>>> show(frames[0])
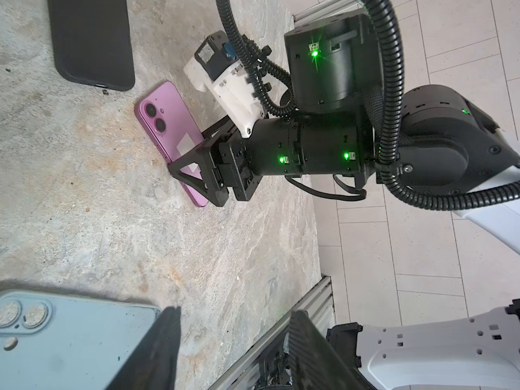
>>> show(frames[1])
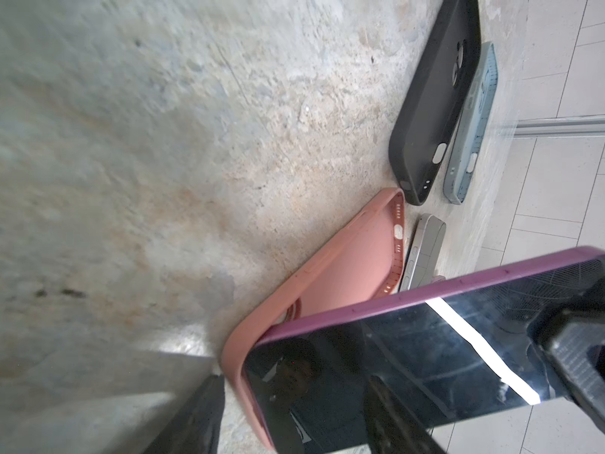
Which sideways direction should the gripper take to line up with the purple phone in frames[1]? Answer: right
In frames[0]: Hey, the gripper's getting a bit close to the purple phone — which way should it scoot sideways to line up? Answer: left
